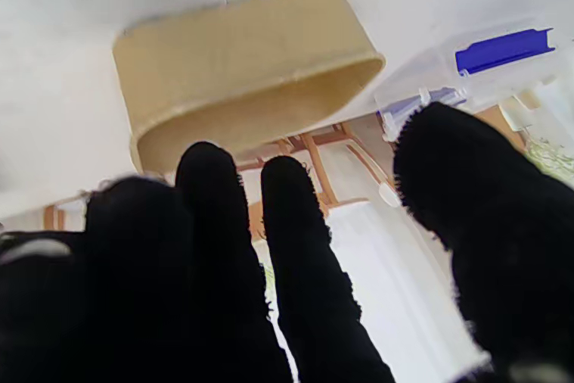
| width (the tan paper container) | 5.6 inches |
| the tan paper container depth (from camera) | 8.6 inches |
